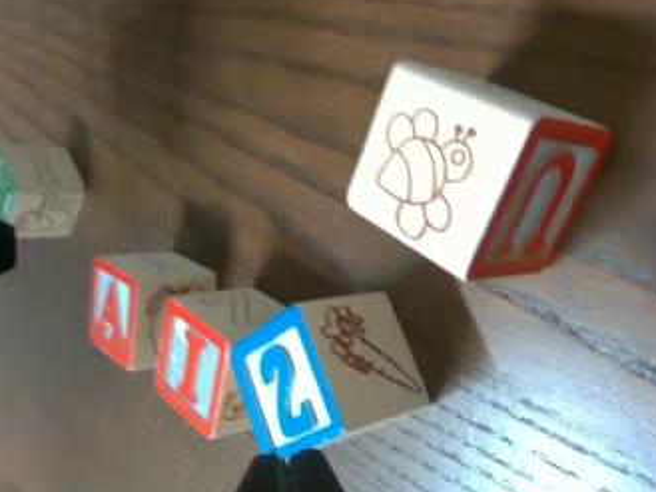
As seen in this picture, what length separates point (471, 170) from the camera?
0.11 metres

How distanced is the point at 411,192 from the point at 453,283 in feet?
0.12

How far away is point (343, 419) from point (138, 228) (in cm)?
14.1

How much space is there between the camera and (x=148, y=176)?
235 mm

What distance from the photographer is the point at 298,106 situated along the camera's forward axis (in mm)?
177

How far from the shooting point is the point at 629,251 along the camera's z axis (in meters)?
0.12

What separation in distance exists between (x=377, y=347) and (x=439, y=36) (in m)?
0.07

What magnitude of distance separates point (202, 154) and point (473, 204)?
0.12 metres

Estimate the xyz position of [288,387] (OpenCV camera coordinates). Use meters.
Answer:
(-0.009, 0.031, 0.139)

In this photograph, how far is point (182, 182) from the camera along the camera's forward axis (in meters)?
0.22

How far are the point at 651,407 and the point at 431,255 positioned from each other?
4.8 centimetres

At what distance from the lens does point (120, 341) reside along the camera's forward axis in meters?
0.20

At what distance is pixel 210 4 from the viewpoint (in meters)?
0.20

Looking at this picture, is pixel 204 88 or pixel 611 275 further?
pixel 204 88

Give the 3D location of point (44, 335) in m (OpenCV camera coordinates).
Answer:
(-0.142, 0.045, 0.313)

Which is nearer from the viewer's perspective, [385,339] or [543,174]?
[543,174]

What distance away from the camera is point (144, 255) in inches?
8.32

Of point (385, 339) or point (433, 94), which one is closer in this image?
point (433, 94)

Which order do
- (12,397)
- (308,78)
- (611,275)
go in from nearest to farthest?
(611,275) < (308,78) < (12,397)

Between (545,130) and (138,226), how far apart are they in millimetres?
173

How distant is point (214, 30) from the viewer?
0.20 meters

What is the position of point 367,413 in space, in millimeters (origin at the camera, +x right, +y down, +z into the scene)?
(8, 35, 135)

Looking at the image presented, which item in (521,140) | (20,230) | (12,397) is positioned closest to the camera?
(521,140)
